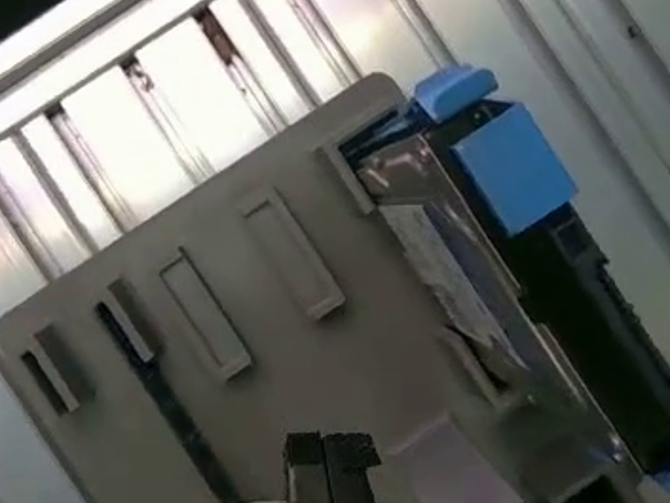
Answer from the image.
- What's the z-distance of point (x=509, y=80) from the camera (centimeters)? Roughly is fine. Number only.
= 34
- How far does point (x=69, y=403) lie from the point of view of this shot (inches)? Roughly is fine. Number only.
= 12
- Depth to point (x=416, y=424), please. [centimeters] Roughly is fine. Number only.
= 34
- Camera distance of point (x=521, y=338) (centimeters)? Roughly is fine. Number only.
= 22
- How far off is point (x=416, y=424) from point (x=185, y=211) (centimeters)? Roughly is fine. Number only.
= 14
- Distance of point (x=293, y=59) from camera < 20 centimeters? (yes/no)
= no
